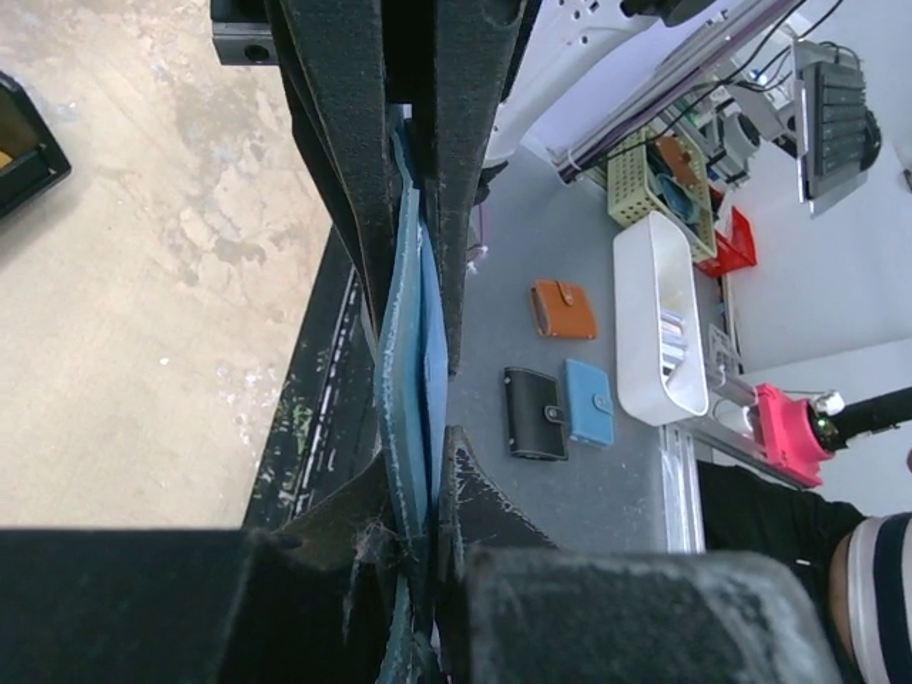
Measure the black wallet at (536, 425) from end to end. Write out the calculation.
True span ≈ 10.6 cm
Endpoints: (533, 371), (539, 459)
Apparent span = sqrt((539 - 533)^2 + (459 - 371)^2) = 88 px
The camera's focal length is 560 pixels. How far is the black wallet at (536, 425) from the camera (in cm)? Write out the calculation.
Distance = focal length * true span / apparent span = 560 * 10.6 / 88 = 67.5 cm
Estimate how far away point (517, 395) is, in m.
0.643
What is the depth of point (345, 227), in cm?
14.2
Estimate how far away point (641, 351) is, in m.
0.774
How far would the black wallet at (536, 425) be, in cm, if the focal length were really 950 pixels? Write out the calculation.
Distance = focal length * true span / apparent span = 950 * 10.6 / 88 = 114.4 cm
